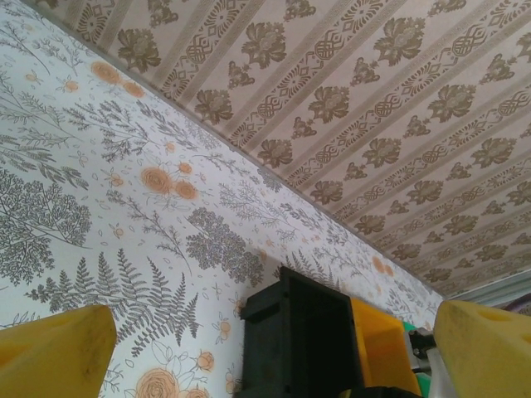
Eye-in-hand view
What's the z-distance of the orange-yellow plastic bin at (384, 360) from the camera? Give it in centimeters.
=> 44.4
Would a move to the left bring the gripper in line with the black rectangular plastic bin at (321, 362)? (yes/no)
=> No
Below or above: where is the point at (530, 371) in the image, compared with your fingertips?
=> Below
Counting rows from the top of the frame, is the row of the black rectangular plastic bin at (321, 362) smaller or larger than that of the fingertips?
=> Larger
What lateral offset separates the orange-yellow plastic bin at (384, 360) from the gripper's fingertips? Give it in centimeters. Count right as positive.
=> 15.8
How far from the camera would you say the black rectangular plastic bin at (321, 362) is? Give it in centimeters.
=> 37.9
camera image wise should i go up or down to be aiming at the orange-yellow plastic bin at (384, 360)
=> down
